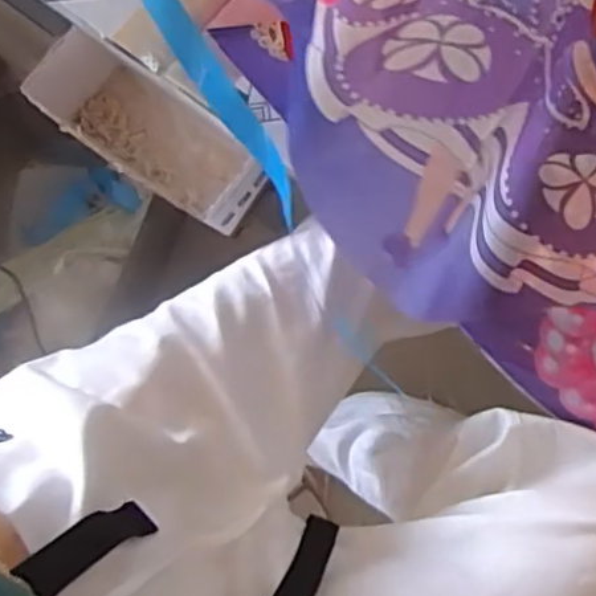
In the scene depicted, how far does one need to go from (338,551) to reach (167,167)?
0.404 metres

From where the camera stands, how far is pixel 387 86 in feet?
1.921

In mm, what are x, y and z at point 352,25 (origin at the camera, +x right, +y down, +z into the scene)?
(46, -226, 619)

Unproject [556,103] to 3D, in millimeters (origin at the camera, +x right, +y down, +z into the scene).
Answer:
(227, -170, 638)

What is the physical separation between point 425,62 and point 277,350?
25.3cm

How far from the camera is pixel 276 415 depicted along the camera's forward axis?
0.595 metres

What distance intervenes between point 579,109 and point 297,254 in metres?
0.279

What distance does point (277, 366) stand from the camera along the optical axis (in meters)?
0.604

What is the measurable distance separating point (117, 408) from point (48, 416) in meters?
0.048

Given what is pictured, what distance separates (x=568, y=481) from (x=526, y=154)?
270 millimetres

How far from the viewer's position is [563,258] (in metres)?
0.617

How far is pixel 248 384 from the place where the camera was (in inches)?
23.45

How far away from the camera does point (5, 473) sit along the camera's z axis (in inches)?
19.88

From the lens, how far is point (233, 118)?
24.31 inches

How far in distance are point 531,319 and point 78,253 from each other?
2.105ft

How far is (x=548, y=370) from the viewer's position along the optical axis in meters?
0.609

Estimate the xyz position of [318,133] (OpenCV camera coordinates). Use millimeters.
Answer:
(17, -126, 578)

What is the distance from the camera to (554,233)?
623 millimetres
